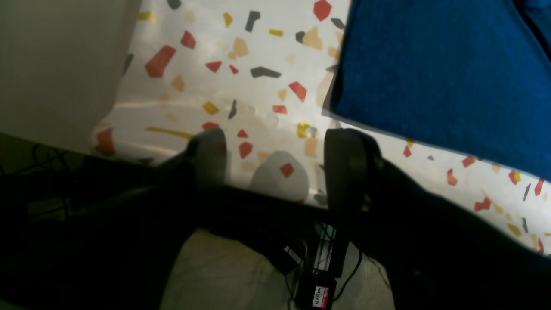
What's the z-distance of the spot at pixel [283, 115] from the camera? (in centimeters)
The depth is 15.7 centimeters.
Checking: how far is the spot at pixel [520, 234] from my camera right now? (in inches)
Roughly 7.1 inches.
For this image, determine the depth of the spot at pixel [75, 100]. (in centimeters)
13.8 centimeters or so.
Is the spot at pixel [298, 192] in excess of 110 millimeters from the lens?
Yes
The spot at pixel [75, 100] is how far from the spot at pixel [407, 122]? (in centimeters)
21.8 centimeters or so.
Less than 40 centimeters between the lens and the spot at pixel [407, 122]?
Yes
